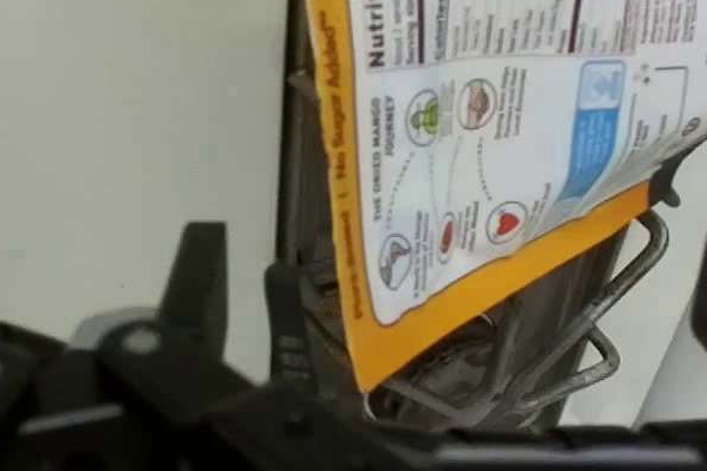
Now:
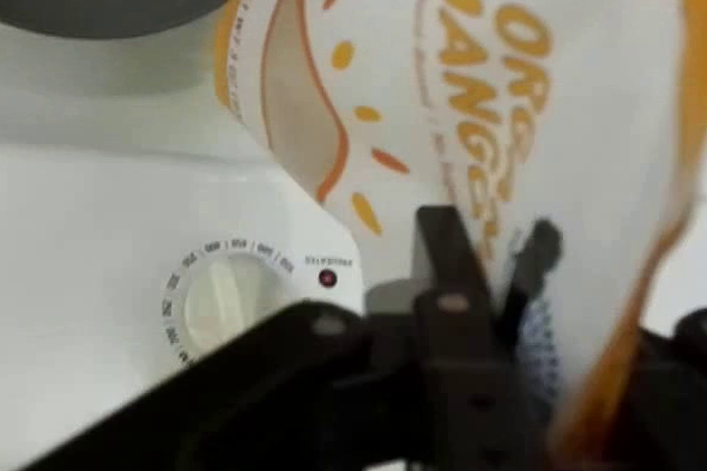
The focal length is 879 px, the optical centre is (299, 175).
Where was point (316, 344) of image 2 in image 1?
on the gripper
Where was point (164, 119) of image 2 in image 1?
out of view
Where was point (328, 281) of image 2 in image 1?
out of view
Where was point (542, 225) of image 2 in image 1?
moved
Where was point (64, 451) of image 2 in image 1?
on the gripper
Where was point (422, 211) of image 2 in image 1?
moved
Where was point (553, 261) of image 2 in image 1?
moved
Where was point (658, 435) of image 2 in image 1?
on the gripper
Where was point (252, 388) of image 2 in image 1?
on the gripper
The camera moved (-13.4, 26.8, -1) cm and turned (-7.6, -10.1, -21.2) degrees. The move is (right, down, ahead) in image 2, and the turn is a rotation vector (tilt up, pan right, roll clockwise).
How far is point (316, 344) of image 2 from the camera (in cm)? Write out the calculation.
Same point in image 1: it moves with the camera, so can't triangulate
Depth ≈ 11.5 cm
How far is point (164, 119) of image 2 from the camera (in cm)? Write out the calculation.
Same point in image 1: out of view, so can't triangulate
Depth ≈ 55.1 cm
